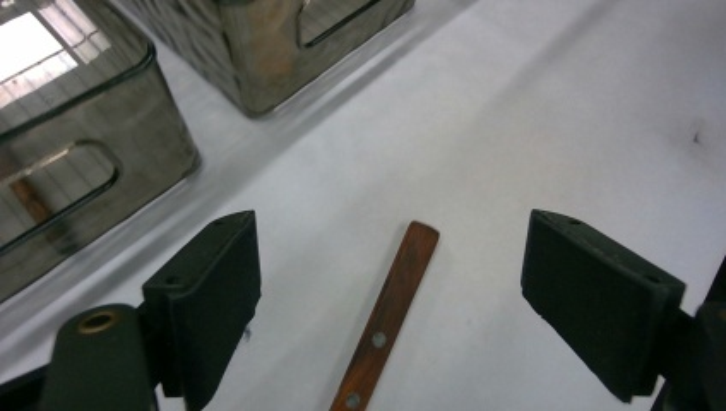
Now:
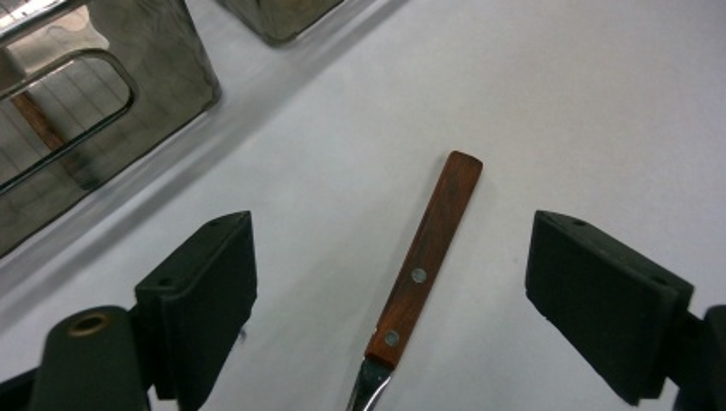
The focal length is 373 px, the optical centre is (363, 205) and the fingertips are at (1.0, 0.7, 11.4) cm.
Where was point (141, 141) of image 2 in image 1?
[122, 207]
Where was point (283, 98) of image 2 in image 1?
[258, 166]
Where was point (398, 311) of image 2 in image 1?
[359, 374]
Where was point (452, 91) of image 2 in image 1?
[414, 163]
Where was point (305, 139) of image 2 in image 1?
[278, 206]
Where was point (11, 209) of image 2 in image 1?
out of view
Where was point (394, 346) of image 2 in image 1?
[355, 408]
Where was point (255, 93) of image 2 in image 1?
[233, 161]
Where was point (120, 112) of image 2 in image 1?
[106, 185]
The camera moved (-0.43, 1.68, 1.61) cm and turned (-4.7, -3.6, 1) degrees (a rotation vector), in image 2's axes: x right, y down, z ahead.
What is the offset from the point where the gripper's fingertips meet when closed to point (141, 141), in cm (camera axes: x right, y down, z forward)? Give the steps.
Same point in image 1: (122, 207)
Lens distortion: small
Corrected for the turn = (122, 207) rotated by (4.7, 3.6, -1) degrees = (153, 181)
Shift in y = 181 − 141 = 40 px
Pixels from centre = 181 − 205 = -24 px
Depth = (focal length × move down − pixels from centre × move ahead) / shift = (373 × 1.68 − (-24) × 1.61) / 40 = (626.64 − (-38.64)) / 40 = 665.28 / 40 = 16.6 cm
Right of the camera = (x − centre x) × depth / focal length = (141 − 363) × 16.6 / 373 = -9.9 cm
Down from the camera = (y − centre y) × depth / focal length = (141 − 205) × 16.6 / 373 = -2.8 cm
From the fingertips = (right, down, depth) − fingertips = (-9.9, -2.8, 16.6) − (1.0, 0.7, 11.4) = (-10.9, -3.5, 5.2) cm
Would the fingertips close on that exact spot? no
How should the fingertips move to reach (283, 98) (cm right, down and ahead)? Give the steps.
Same point in image 1: (258, 166)
Lens distortion: small
Corrected for the turn = (258, 166) rotated by (4.7, 3.6, -1) degrees = (281, 137)
Shift in y = 137 − 98 = 39 px
Pixels from centre = 137 − 205 = -68 px
Depth = (focal length × move down − pixels from centre × move ahead) / shift = (373 × 1.68 − (-68) × 1.61) / 39 = (626.64 − (-109.48)) / 39 = 736.12 / 39 = 18.9 cm
Right of the camera = (x − centre x) × depth / focal length = (283 − 363) × 18.9 / 373 = -4.1 cm
Down from the camera = (y − centre y) × depth / focal length = (98 − 205) × 18.9 / 373 = -5.4 cm
From the fingertips = (right, down, depth) − fingertips = (-4.1, -5.4, 18.9) − (1.0, 0.7, 11.4) = (-5.1, -6.1, 7.5) cm
Would the fingertips close on that exact spot? no
